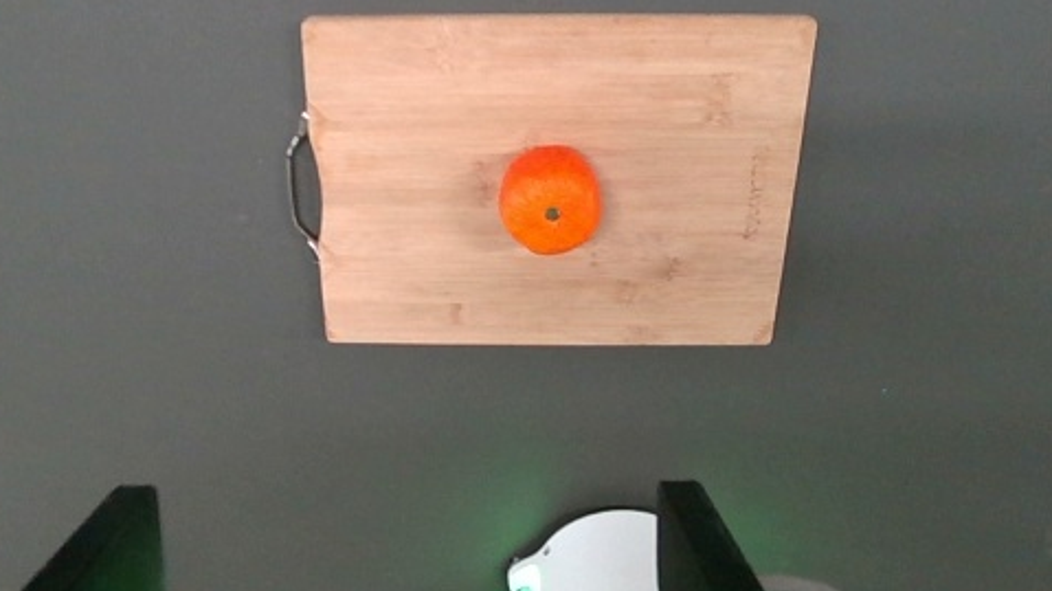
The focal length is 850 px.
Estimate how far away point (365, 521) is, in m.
0.711
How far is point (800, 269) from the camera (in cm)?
61.6
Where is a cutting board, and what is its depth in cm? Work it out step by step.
Pixel: (681, 106)
Edge pixels: (321, 180), (793, 180)
Apparent size = 793 - 321 = 472 px
True size ≈ 32.3 cm
Depth = focal length * true size / apparent size = 850 * 32.3 / 472 = 58.2 cm
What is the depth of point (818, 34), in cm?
55.5
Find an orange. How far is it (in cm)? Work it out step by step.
Pixel: (550, 196)
Edge pixels: (550, 146), (550, 253)
Apparent size = 253 - 146 = 107 px
True size ≈ 7.0 cm
Depth = focal length * true size / apparent size = 850 * 7.0 / 107 = 55.6 cm
